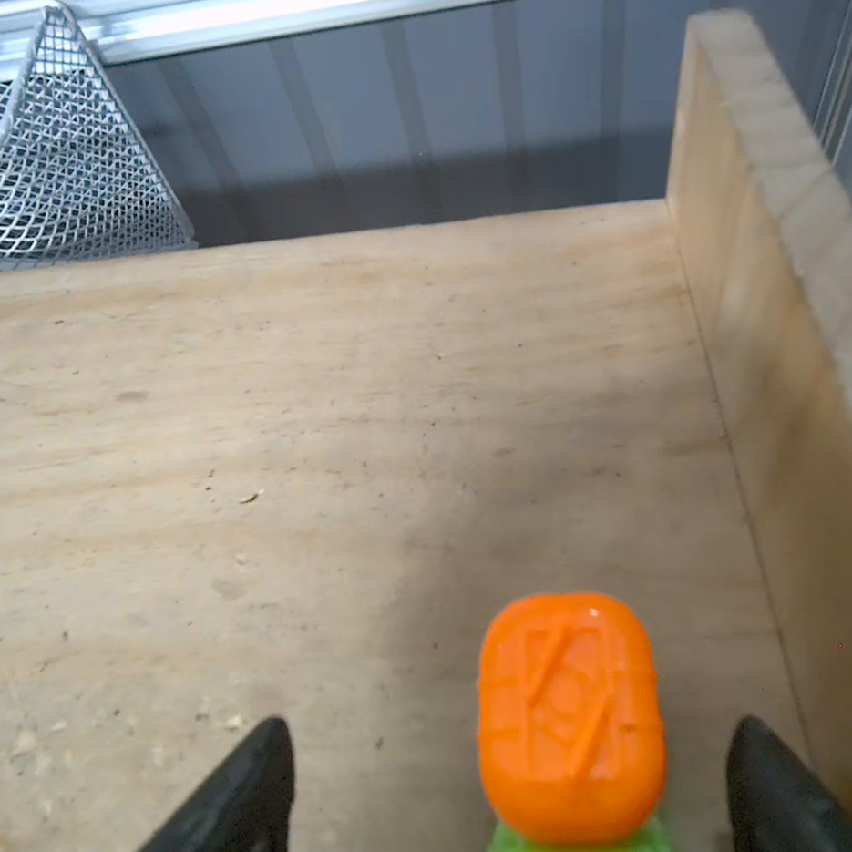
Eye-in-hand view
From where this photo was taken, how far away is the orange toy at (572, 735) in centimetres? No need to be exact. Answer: 8 cm.
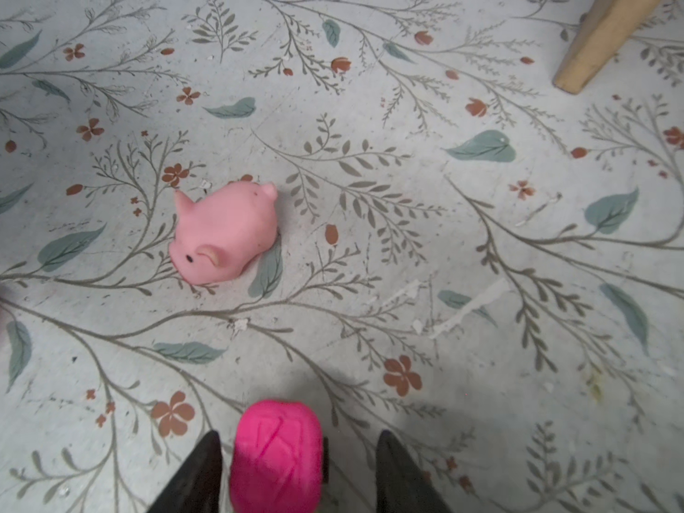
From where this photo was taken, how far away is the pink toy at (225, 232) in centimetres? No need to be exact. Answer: 12 cm.
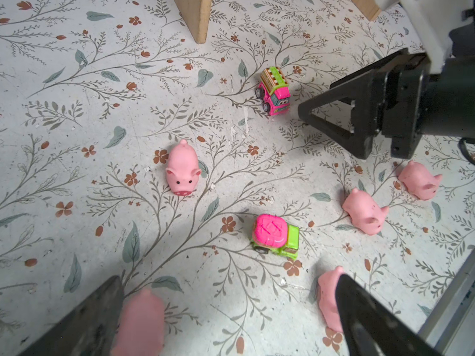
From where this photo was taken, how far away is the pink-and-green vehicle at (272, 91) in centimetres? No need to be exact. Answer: 26 cm.
